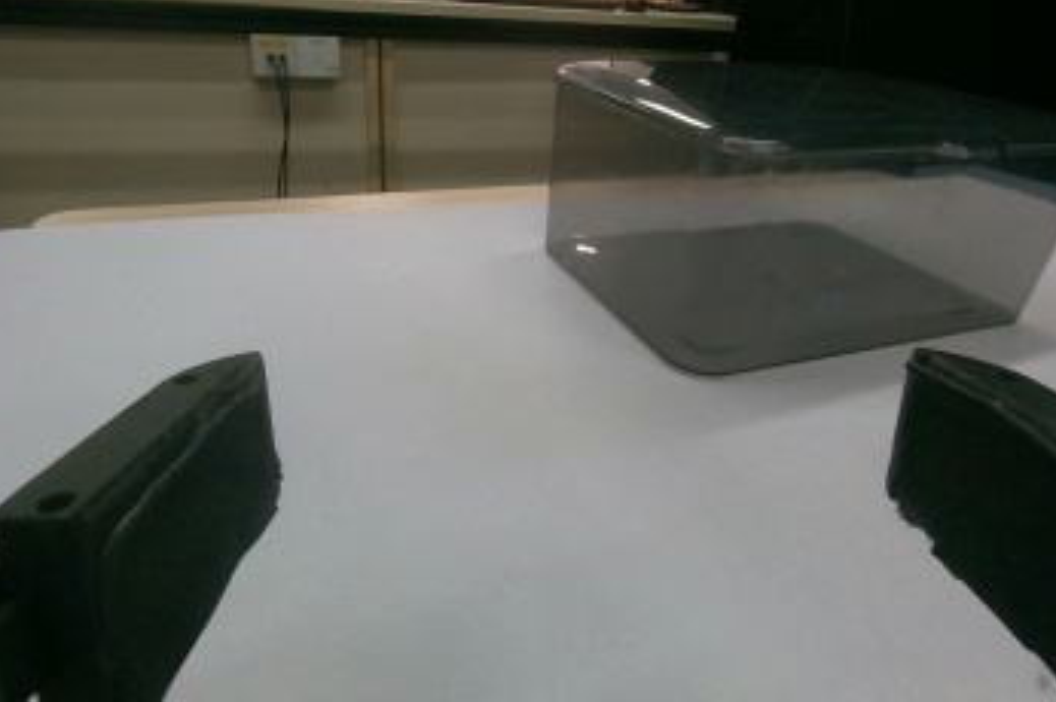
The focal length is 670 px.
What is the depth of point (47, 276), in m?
0.326
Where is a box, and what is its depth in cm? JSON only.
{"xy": [804, 212], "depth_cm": 25.5}
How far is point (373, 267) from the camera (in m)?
0.359
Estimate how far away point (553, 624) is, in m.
0.174
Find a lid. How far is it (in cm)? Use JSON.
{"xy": [770, 111], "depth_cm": 27.7}
